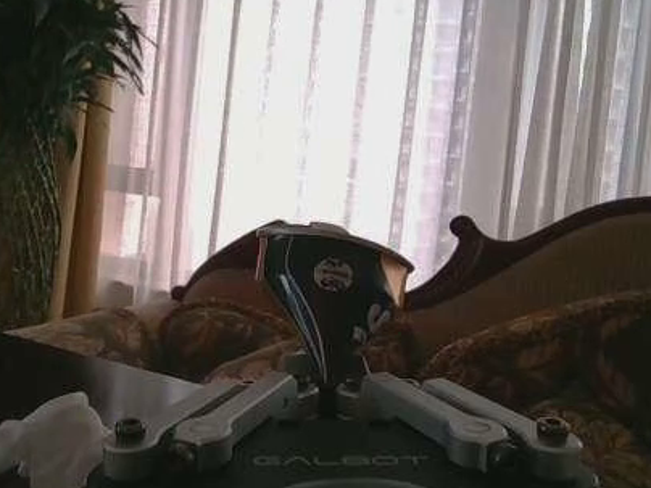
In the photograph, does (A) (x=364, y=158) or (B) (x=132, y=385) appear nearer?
(B) (x=132, y=385)

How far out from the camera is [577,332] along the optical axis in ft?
4.479

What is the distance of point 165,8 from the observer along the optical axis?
2.620 meters

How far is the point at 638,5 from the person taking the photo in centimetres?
206.1

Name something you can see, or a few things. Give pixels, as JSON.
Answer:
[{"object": "dark shiny crumpled wrapper", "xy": [326, 289]}]

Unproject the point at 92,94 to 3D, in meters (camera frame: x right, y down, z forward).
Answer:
(-0.813, -0.525, 2.135)

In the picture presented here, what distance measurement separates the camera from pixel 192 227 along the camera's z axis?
2.609 m

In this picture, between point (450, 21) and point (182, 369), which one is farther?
point (450, 21)

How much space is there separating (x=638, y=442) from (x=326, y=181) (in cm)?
145.2

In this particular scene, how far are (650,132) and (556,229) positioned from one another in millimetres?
718

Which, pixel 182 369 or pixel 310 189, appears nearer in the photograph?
pixel 182 369

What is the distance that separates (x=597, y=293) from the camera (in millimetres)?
1505

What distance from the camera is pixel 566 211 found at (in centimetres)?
212.3

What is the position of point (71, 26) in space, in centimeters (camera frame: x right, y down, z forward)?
(-80.6, -69.3, 192.5)

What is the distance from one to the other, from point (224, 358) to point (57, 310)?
1364 mm

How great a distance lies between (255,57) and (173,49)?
39.6 centimetres

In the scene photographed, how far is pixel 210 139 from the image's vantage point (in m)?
2.562

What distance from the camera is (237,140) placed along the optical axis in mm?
2521
